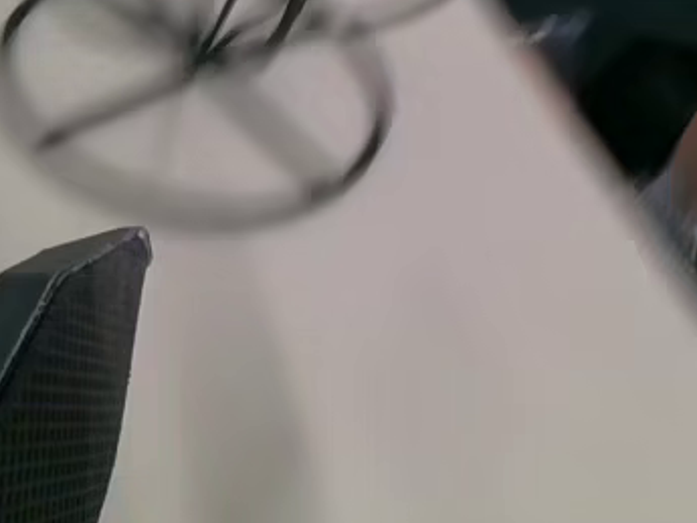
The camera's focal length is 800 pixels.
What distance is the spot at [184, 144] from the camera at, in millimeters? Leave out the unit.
240
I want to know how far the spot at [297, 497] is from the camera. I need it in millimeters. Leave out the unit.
174
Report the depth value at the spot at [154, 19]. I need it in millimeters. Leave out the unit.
269
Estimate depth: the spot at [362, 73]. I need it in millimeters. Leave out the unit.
283
